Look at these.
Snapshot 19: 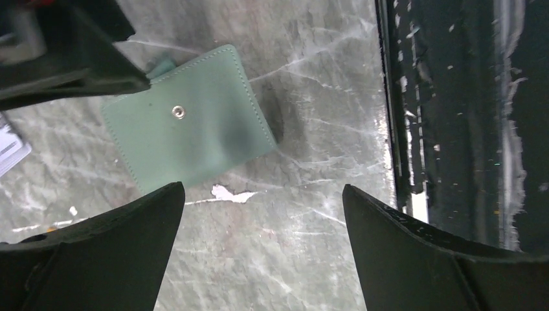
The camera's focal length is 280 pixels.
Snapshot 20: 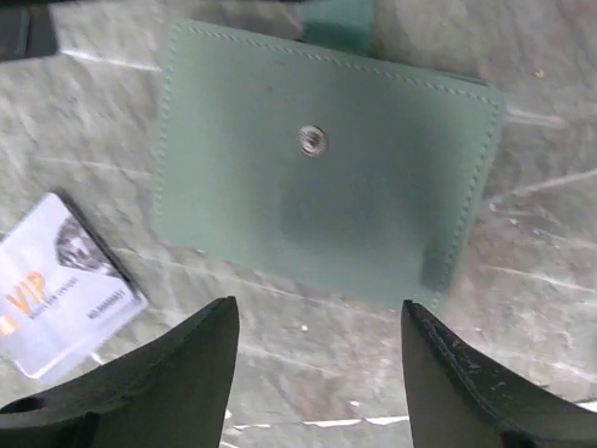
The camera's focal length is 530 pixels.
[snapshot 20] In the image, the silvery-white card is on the left.
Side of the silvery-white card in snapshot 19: left.
